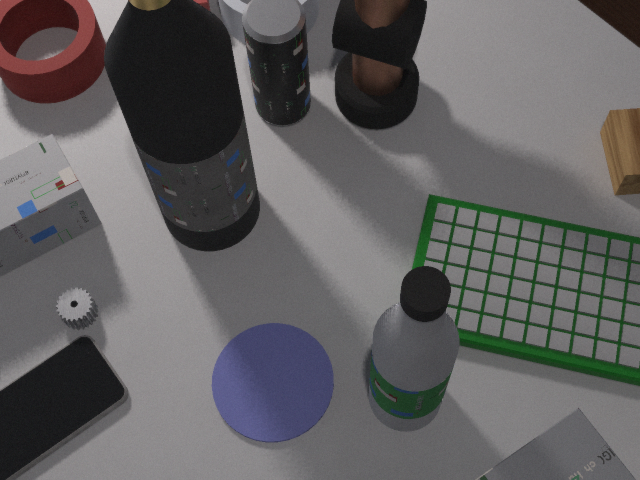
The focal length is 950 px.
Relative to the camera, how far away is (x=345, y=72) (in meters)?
0.88

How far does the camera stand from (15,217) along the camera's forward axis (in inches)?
30.87

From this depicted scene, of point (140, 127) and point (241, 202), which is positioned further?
point (241, 202)

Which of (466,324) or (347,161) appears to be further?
(347,161)

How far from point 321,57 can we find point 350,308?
265 millimetres

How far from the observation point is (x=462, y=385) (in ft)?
2.57

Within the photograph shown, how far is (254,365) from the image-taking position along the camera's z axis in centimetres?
79.0

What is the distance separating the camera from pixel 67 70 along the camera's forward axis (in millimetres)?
880

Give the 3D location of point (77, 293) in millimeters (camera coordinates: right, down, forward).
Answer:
(-206, 45, 802)

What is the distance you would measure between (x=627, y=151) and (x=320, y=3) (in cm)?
33.8

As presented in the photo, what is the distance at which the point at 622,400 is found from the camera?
77.3cm

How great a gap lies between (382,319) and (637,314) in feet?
0.85

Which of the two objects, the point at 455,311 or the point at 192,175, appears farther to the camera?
the point at 455,311

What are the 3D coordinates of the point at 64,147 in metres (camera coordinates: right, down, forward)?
(-0.240, -0.087, 0.891)

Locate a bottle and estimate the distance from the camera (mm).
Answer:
(413, 352), 621 mm

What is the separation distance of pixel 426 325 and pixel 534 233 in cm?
26.9

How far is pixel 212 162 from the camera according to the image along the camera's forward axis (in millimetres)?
710

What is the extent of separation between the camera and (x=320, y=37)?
0.94 meters
